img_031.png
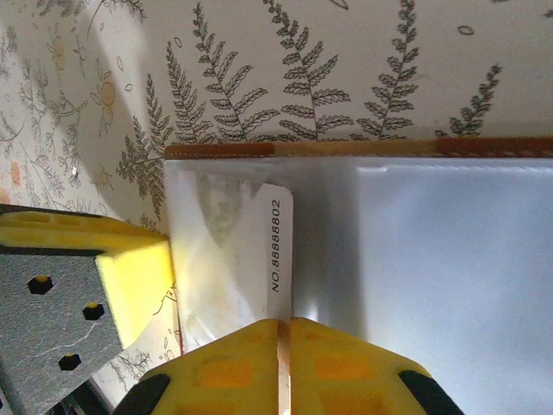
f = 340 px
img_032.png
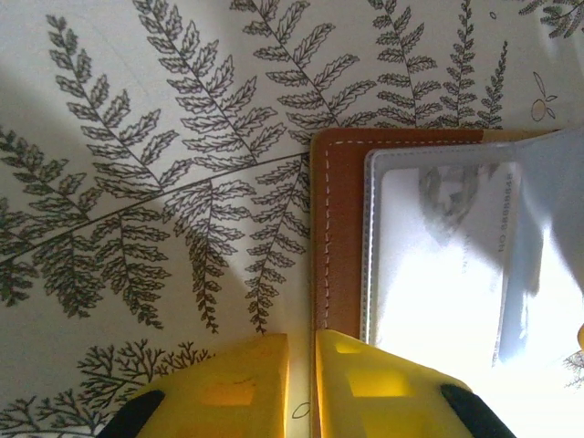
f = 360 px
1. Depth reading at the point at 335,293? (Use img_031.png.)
Roughly 9.7 centimeters
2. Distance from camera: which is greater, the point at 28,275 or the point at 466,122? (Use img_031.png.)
The point at 28,275
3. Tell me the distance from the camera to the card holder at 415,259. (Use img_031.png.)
Roughly 8.2 centimeters
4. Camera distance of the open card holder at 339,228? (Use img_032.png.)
Roughly 9.1 centimeters
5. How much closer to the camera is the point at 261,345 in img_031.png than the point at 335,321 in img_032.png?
2.2 centimeters
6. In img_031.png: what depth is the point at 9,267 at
Roughly 9.2 centimeters
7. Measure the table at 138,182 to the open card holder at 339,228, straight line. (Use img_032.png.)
Roughly 4.8 centimeters
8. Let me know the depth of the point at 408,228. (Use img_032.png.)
Roughly 9.5 centimeters
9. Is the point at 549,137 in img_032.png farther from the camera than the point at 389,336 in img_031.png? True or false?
True
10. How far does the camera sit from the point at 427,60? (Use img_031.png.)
Roughly 7.5 centimeters
